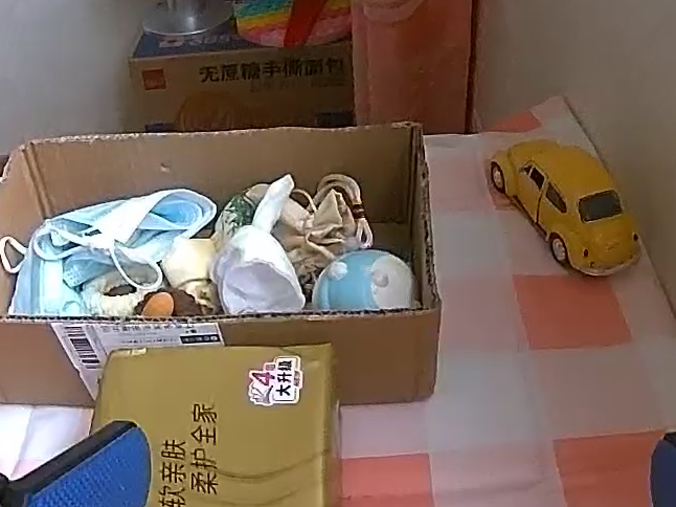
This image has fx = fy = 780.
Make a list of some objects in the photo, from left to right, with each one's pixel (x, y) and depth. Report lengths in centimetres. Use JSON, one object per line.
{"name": "blue face mask", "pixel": [88, 261], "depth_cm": 36.3}
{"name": "cardboard box", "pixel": [220, 79], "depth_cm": 106.9}
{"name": "light blue ball", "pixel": [364, 280], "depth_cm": 33.5}
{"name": "yellow toy car", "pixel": [567, 194], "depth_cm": 42.1}

